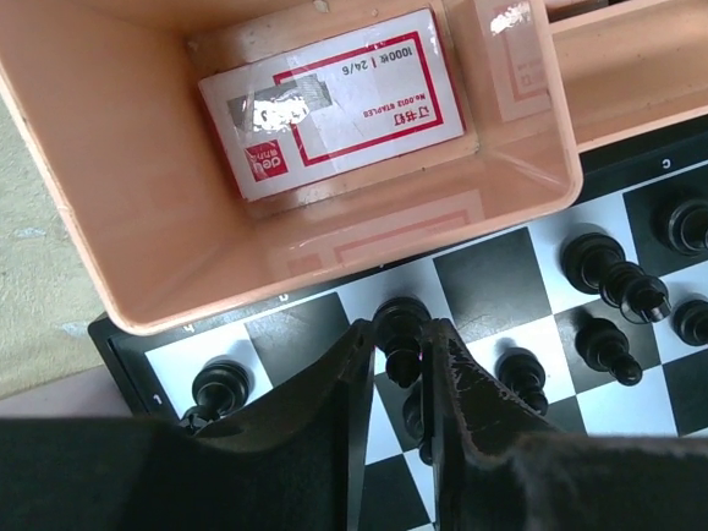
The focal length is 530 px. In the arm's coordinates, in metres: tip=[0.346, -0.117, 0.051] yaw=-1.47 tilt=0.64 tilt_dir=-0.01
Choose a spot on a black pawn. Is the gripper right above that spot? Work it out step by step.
Black pawn: pixel (603, 346)
Spot straight below the gripper: (404, 314)
Error right in the picture: about 0.064 m
Error up in the picture: about -0.014 m
Picture right, in the arm's axes = (cos(yaw), sin(yaw)) = (cos(-1.47), sin(-1.47)) = (0.101, -0.995)
Picture up, in the arm's axes = (-sin(yaw), cos(yaw)) = (0.995, 0.101)
Move = error right * picture right + error up * picture up = 0.064 * (0.101, -0.995) + (-0.014) * (0.995, 0.101) = (-0.007, -0.065) m
Goal = tip + move = (0.346, -0.117) + (-0.007, -0.065) = (0.339, -0.182) m
Length of the move = sqrt((-0.007)^2 + (-0.065)^2) = 0.065 m
Lined up (within 0.02 m)? 0.065 >= 0.02, so no
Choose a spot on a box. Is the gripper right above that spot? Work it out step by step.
Box: pixel (336, 105)
Spot straight below the gripper: (404, 314)
Error right in the picture: about -0.020 m
Error up in the picture: about 0.062 m
Picture right, in the arm's axes = (cos(yaw), sin(yaw)) = (cos(-1.47), sin(-1.47)) = (0.101, -0.995)
Picture up, in the arm's axes = (-sin(yaw), cos(yaw)) = (0.995, 0.101)
Move = error right * picture right + error up * picture up = -0.020 * (0.101, -0.995) + 0.062 * (0.995, 0.101) = (0.060, 0.026) m
Goal = tip + move = (0.346, -0.117) + (0.060, 0.026) = (0.406, -0.091) m
Length of the move = sqrt(0.060^2 + 0.026^2) = 0.065 m
Lined up (within 0.02 m)? 0.065 >= 0.02, so no
